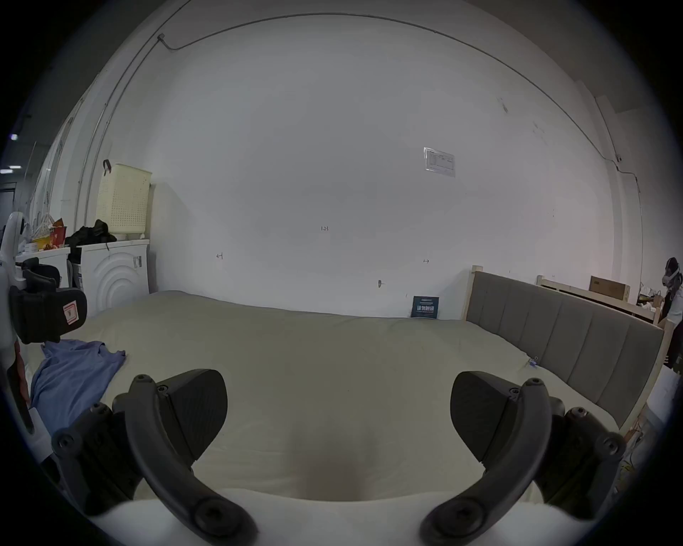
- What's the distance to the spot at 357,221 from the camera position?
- 1099 millimeters
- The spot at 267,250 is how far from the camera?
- 1107 millimeters
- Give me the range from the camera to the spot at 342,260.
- 1125 millimeters
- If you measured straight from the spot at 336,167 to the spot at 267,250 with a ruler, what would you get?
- 620 millimeters
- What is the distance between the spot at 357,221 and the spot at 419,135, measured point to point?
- 719 millimeters
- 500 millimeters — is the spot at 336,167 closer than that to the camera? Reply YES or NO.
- NO
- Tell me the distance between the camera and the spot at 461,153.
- 1044 millimeters
